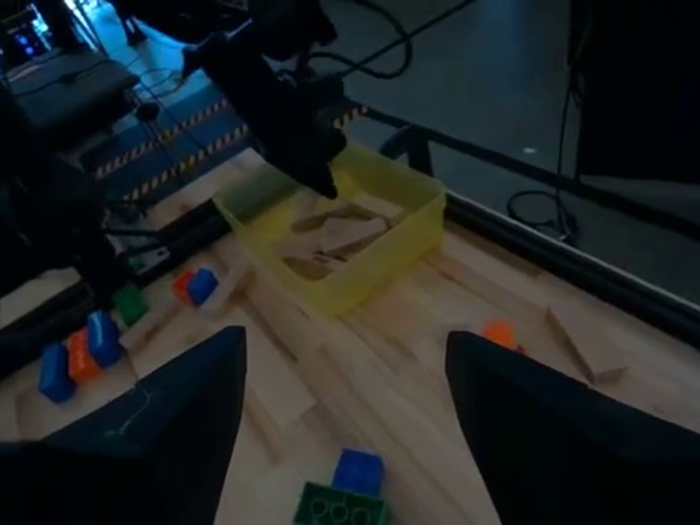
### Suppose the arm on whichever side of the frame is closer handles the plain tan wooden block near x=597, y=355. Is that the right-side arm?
yes

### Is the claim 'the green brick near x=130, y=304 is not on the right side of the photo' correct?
yes

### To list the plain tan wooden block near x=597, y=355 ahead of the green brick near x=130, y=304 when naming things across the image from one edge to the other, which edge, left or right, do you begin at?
right

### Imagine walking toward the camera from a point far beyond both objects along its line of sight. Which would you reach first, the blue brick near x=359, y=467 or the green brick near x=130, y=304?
the green brick

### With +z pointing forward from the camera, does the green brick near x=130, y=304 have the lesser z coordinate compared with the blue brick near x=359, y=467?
no

